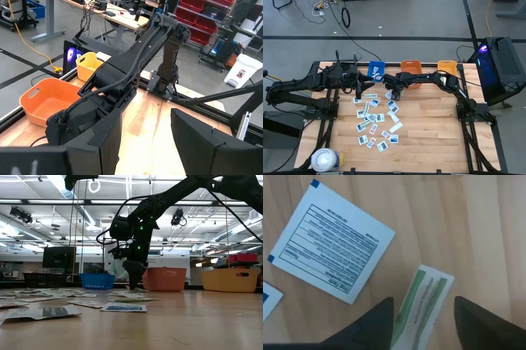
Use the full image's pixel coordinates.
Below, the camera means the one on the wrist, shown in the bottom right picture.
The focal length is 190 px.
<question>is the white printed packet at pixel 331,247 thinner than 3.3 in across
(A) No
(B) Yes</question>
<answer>B</answer>
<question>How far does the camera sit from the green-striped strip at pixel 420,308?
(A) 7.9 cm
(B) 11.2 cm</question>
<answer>B</answer>
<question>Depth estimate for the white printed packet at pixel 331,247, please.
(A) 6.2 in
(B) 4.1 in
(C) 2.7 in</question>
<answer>B</answer>
